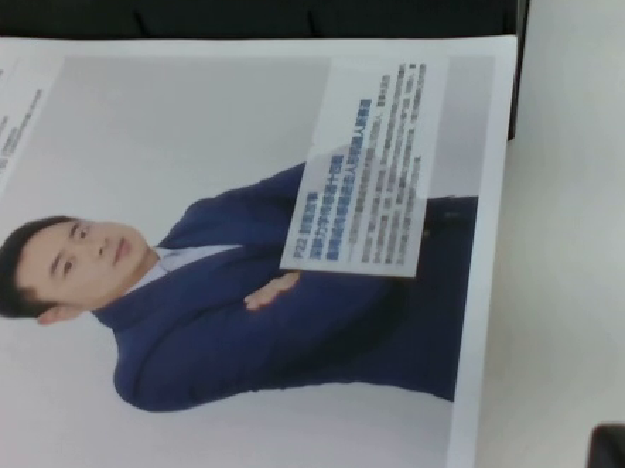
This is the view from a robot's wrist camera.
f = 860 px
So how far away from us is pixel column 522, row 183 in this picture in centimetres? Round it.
40 centimeters

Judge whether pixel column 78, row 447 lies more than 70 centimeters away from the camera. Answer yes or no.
No

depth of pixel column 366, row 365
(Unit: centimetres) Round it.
29 centimeters

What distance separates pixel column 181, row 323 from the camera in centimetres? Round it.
31 centimeters

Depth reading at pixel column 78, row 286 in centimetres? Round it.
33 centimeters

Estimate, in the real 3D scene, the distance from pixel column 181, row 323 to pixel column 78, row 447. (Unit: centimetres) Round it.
6 centimeters

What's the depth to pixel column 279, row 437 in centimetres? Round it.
28 centimeters

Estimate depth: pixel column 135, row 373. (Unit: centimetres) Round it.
30 centimeters

